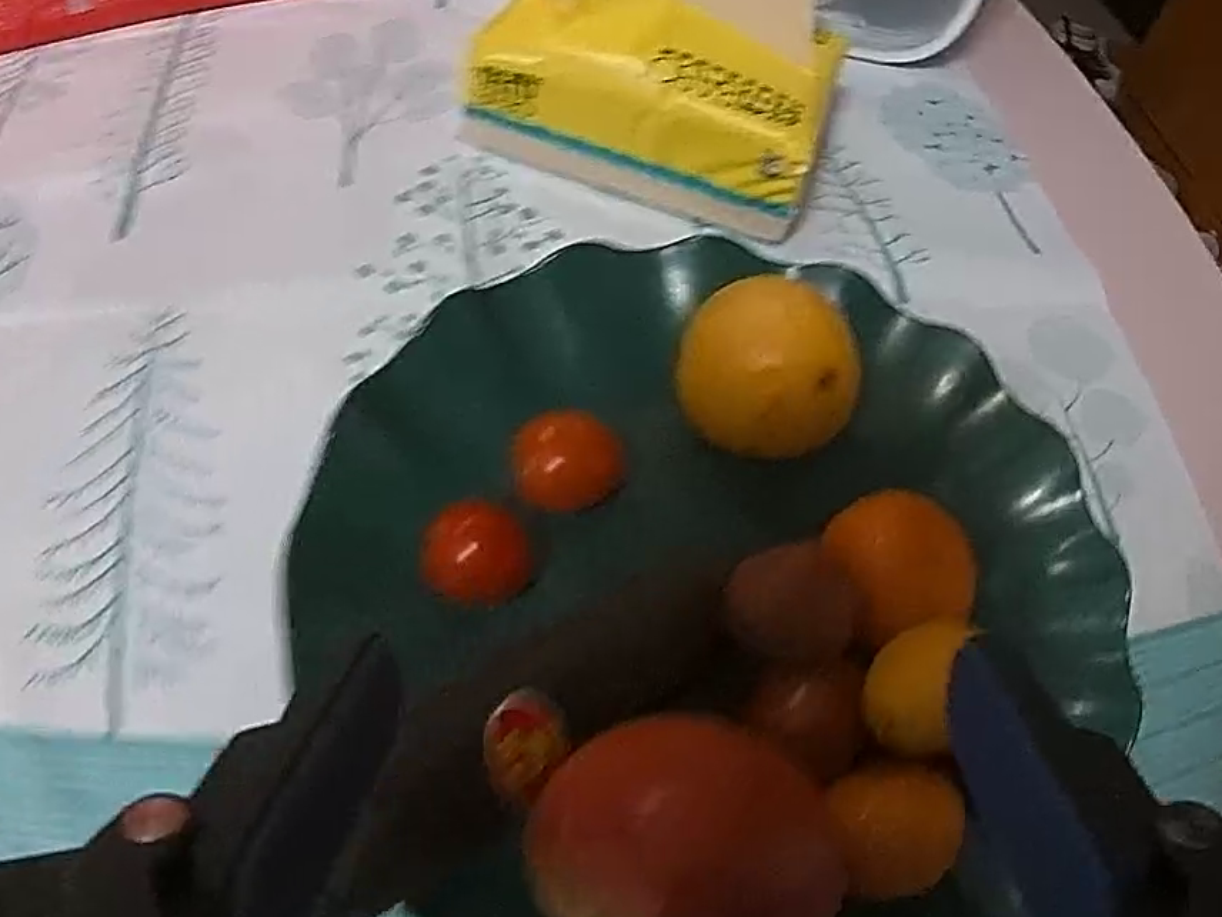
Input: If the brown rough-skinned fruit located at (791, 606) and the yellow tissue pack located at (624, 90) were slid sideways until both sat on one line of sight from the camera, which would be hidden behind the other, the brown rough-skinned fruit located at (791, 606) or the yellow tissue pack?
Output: the yellow tissue pack
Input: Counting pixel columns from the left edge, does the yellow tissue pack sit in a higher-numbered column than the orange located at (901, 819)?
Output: no
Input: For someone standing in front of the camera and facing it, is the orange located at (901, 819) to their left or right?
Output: left
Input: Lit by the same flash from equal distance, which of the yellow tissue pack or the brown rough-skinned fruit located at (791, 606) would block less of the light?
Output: the brown rough-skinned fruit
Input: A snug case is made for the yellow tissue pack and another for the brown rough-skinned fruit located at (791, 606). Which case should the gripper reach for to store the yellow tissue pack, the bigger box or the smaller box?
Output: the bigger box
